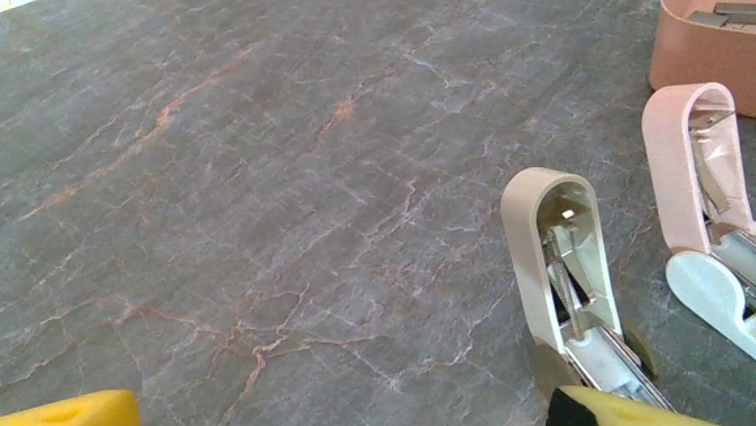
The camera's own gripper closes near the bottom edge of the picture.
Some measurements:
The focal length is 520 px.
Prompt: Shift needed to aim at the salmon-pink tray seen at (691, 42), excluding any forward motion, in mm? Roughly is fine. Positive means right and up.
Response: [156, 47]

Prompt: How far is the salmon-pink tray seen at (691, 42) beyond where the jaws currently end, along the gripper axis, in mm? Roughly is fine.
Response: 173

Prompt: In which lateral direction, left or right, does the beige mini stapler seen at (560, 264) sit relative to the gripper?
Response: right

